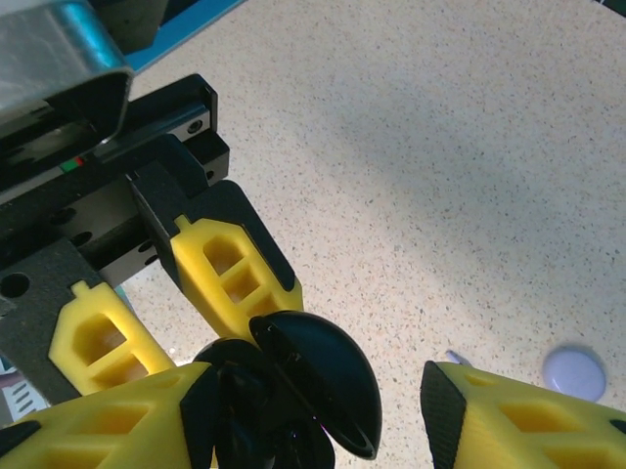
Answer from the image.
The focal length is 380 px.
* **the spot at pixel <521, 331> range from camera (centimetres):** 38
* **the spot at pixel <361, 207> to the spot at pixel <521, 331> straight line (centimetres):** 21
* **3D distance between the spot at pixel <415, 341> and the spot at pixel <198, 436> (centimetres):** 34
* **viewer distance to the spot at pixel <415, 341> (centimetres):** 39
